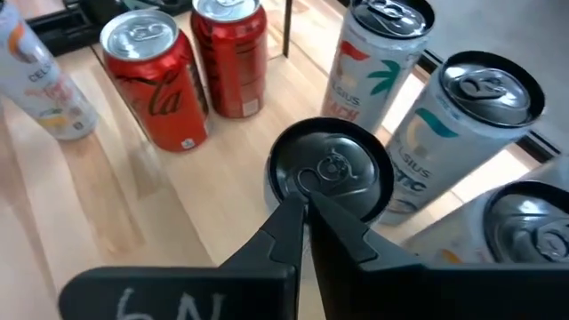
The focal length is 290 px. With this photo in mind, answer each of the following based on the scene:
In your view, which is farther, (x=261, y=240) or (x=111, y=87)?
(x=111, y=87)

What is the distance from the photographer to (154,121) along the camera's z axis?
244 mm

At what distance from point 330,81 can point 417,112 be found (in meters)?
0.081

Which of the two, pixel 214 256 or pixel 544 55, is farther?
pixel 544 55

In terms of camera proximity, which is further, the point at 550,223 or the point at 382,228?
the point at 382,228

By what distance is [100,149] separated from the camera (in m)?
0.350

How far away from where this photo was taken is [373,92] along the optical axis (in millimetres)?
204

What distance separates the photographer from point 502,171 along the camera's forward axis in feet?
1.170

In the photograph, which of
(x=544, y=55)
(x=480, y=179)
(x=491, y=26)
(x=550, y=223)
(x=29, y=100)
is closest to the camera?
(x=550, y=223)

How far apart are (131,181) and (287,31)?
10.12 inches

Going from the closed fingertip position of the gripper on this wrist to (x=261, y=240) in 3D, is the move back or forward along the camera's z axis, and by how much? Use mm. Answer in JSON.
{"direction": "back", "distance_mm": 41}

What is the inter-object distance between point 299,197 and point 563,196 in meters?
0.116

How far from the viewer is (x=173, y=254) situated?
11.54 inches

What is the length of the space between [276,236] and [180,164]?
0.246 metres

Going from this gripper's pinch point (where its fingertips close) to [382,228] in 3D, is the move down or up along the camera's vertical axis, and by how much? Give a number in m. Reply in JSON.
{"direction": "down", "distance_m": 0.047}

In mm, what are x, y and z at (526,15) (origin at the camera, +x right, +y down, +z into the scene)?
(1664, -970, 1952)

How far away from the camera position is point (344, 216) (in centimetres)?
8.3

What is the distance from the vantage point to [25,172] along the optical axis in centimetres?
33.1

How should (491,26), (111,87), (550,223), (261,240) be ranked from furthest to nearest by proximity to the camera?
(491,26) → (111,87) → (550,223) → (261,240)

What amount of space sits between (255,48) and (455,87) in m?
0.160

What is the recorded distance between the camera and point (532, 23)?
1908mm

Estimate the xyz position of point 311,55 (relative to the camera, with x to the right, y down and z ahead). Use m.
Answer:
(0.044, -0.158, 0.447)

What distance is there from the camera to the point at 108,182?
1.080 ft

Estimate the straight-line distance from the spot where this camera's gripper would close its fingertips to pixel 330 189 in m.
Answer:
0.016

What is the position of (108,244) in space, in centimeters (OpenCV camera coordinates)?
(-18.0, 8.9, 29.5)

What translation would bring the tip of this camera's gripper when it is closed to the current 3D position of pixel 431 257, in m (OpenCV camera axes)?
(0.062, 0.030, 0.031)

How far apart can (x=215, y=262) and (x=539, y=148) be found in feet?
1.357
